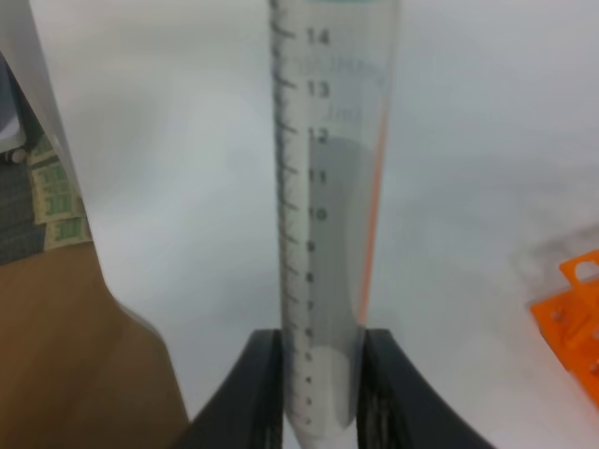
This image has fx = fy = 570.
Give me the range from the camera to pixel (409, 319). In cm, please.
approximately 35.9 centimeters
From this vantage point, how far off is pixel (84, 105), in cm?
approximately 45.8 centimeters
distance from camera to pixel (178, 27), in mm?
approximately 517 millimeters
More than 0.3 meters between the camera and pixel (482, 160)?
yes
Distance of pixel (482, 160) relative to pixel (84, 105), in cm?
approximately 31.4 centimeters
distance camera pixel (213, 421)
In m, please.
approximately 0.080 meters
